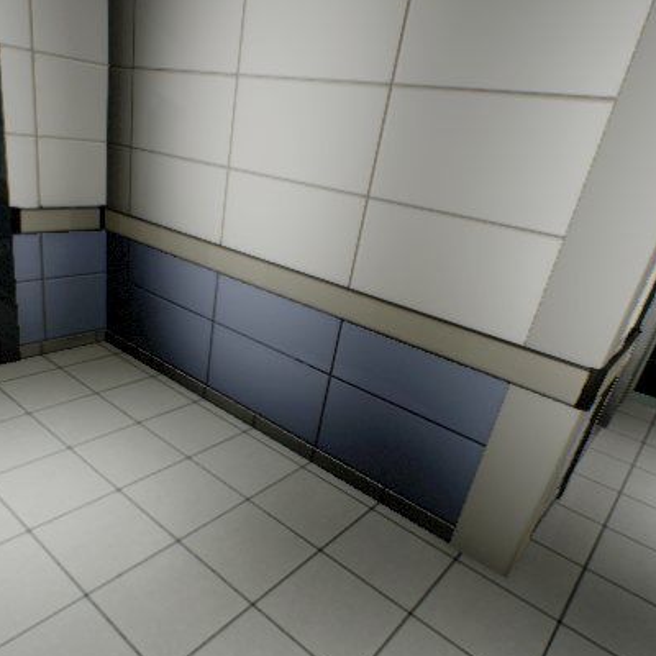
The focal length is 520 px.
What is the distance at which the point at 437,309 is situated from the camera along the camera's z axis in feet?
8.75

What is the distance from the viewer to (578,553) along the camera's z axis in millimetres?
2977

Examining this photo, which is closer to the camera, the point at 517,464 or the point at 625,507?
the point at 517,464

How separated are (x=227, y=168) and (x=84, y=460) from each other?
1.96 m

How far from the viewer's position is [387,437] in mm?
2943

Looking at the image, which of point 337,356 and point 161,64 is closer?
point 337,356

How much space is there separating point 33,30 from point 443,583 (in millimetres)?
4015

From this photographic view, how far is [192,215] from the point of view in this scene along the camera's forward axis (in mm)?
3522

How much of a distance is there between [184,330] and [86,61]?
6.45 feet

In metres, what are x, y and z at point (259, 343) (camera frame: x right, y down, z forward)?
(-0.45, 0.11, 3.37)

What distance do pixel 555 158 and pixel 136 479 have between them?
250 centimetres

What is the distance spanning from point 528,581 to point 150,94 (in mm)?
3691

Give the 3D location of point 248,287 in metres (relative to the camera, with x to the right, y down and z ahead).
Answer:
(-0.52, -0.25, 3.35)

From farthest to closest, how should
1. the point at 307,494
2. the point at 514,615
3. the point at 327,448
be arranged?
the point at 327,448
the point at 307,494
the point at 514,615

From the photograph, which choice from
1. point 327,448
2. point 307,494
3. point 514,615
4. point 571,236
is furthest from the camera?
point 327,448

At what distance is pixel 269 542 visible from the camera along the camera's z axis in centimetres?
253

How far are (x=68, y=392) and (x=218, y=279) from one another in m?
1.34

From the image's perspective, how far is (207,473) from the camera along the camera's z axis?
2943 mm

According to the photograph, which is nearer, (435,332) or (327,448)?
(435,332)

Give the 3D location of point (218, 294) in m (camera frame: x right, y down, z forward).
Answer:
(-0.75, -0.22, 3.51)

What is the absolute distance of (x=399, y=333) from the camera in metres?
2.74

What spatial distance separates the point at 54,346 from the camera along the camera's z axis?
400 centimetres

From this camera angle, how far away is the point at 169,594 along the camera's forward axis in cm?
209
